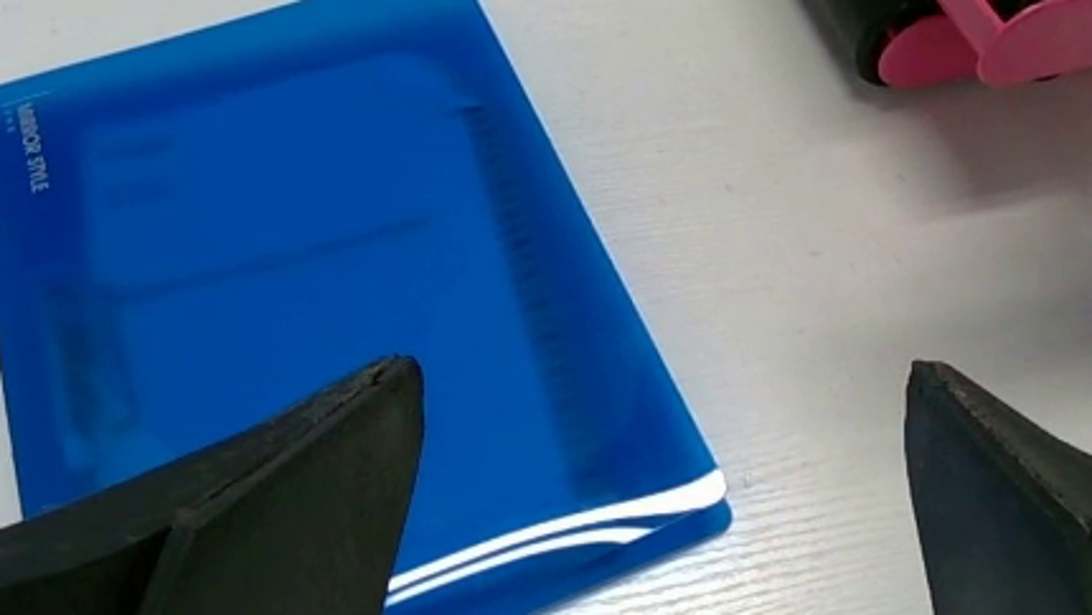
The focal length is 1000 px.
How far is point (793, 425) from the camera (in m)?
0.426
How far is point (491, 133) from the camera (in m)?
0.469
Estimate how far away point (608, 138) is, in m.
0.503
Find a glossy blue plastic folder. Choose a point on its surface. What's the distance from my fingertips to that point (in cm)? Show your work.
Where the fingertips would meet: pixel (658, 381), depth ~ 14.9 cm
Glossy blue plastic folder: pixel (242, 209), depth ~ 43.5 cm
Ahead = object depth - fingertip depth = 43.5 - 14.9 = 28.6 cm
Right of the fingertips ~ -19.3 cm
Down from the fingertips ~ -4.3 cm
Straight-line distance = sqrt(ahead**2 + right**2 + down**2) = sqrt(28.6**2 + (-19.3)**2 + (-4.3)**2) = 34.8 cm
